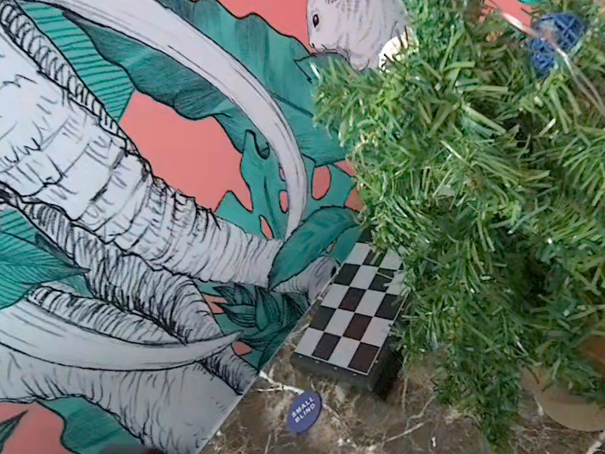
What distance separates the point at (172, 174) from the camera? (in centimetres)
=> 67.6 cm
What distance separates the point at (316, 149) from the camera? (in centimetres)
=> 77.1 cm
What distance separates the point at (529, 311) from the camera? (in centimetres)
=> 28.0 cm
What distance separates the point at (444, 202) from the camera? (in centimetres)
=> 28.5 cm
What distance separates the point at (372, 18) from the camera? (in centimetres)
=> 78.2 cm
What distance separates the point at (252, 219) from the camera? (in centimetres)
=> 74.1 cm
